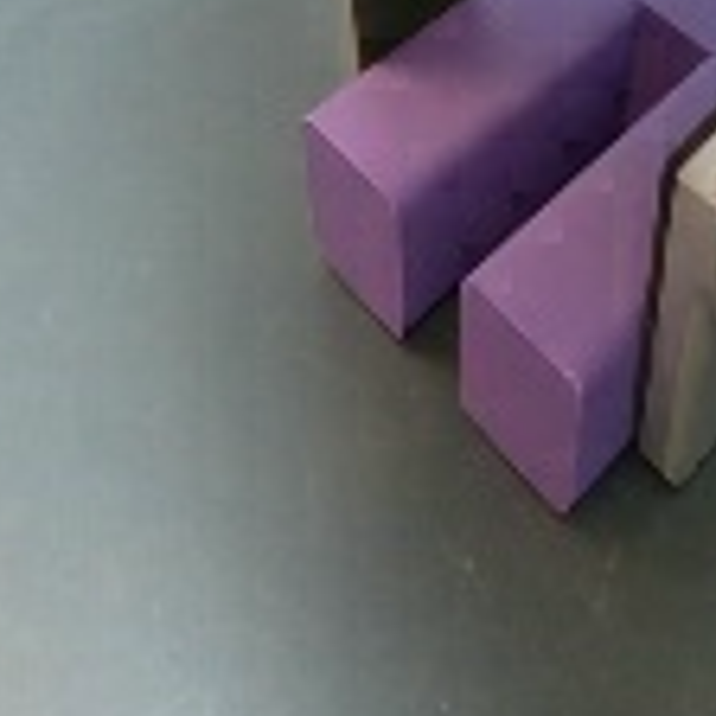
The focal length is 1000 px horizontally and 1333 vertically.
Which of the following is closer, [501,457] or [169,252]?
[501,457]

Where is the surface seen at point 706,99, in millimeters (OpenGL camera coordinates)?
(51, 28, -142)

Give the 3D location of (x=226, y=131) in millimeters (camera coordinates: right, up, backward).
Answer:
(-21, 28, -174)

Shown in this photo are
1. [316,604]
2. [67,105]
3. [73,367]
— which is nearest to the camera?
[316,604]

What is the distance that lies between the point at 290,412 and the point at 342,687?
33mm

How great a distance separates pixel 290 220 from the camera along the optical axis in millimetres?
162

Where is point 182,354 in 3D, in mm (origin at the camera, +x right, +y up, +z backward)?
(-25, 0, -150)

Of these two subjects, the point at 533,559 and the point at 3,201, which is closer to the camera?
the point at 533,559

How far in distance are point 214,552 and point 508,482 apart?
0.129 ft

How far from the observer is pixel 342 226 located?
0.487 feet

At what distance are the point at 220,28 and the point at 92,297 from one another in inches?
2.02

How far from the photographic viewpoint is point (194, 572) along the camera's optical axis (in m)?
0.131

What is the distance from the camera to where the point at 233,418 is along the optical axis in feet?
0.469

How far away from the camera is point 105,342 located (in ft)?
0.498

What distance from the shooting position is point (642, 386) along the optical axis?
5.06 inches

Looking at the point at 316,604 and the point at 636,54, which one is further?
the point at 636,54

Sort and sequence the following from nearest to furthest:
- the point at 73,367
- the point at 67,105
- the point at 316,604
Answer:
the point at 316,604 → the point at 73,367 → the point at 67,105

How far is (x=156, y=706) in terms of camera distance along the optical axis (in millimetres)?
122

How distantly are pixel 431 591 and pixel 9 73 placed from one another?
0.108 m

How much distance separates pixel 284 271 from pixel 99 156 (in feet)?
0.124

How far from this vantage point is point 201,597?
129 millimetres

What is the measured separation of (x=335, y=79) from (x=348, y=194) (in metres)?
0.040

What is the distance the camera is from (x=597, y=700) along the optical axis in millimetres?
117
